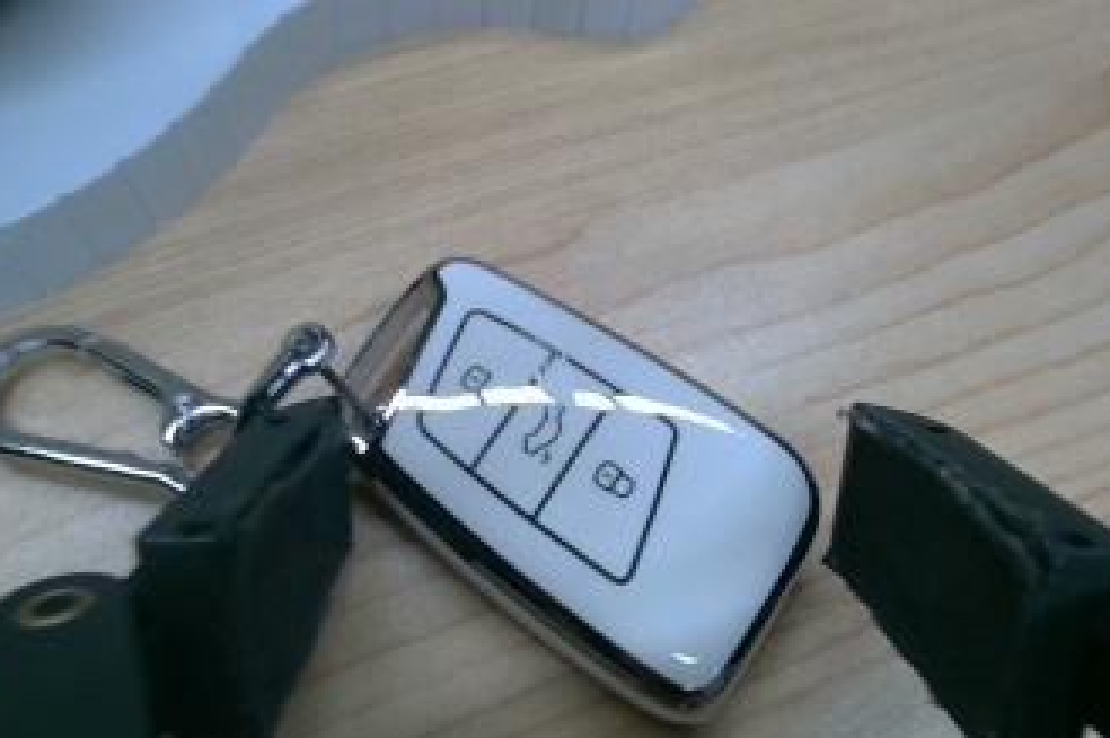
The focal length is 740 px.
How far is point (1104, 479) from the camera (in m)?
0.12
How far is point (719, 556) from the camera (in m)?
0.09
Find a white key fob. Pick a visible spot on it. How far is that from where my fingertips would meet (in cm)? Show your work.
Where the fingertips would meet: at (588, 448), depth ≈ 11.2 cm
White key fob: at (614, 499), depth ≈ 9.6 cm
Ahead = object depth - fingertip depth = 9.6 - 11.2 = -1.6 cm
Right of the fingertips ≈ 0.2 cm
Down from the fingertips ≈ 0.6 cm
Straight-line distance = sqrt(ahead^2 + right^2 + down^2) = sqrt((-1.6)^2 + 0.2^2 + 0.6^2) = 1.7 cm
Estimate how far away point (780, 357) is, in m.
0.12
